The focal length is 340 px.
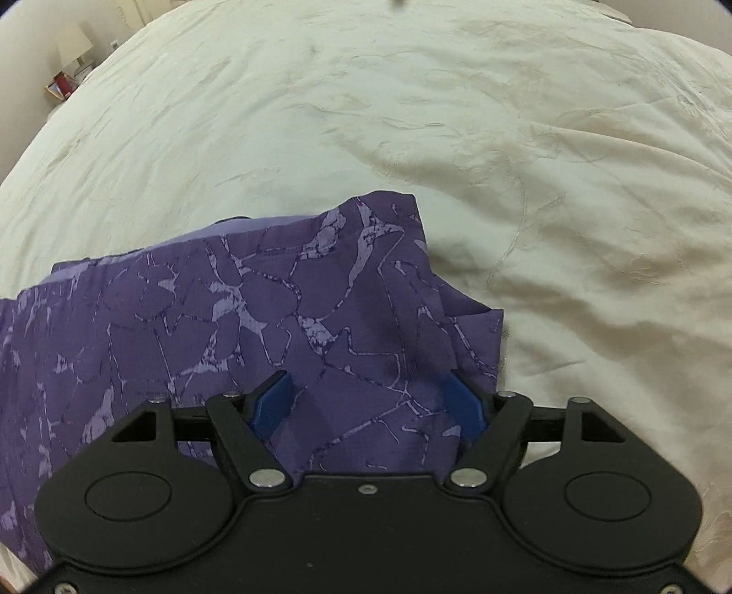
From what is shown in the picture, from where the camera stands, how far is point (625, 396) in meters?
0.144

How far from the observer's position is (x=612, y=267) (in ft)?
0.543

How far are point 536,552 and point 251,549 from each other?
4.4cm

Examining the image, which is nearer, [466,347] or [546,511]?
[546,511]

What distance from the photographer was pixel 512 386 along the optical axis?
0.162m

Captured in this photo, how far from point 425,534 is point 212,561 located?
0.111 ft

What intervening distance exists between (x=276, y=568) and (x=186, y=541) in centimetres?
1.6

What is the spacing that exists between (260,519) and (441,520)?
0.031 metres

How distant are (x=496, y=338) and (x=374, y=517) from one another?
0.115 metres

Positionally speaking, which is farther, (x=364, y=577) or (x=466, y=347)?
(x=466, y=347)

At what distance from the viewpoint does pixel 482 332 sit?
5.80 inches

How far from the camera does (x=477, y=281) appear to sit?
0.191 meters

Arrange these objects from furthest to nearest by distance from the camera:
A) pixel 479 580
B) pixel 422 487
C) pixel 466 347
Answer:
pixel 466 347 > pixel 422 487 > pixel 479 580

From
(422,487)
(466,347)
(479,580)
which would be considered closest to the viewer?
(479,580)

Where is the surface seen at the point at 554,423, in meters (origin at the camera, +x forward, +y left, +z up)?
(0.082, -0.051, -0.033)

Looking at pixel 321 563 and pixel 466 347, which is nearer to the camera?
pixel 321 563

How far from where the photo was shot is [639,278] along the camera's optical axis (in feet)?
0.520

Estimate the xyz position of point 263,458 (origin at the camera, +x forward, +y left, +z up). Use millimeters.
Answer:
(64, 23, -33)

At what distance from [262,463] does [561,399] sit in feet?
0.508

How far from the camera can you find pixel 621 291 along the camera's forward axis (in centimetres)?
16.1

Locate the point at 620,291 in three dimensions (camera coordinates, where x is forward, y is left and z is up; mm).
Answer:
(161, -145, 8)

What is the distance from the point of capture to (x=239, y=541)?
4.2 centimetres

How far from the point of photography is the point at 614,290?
0.531ft
